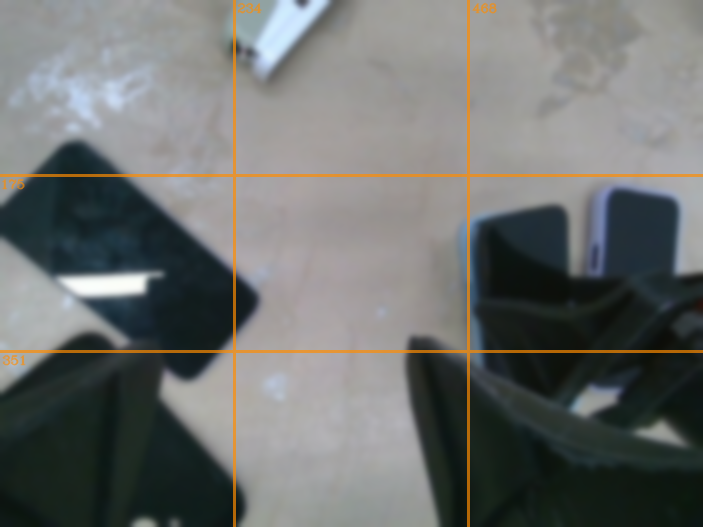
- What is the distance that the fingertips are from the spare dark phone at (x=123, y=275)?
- 159mm
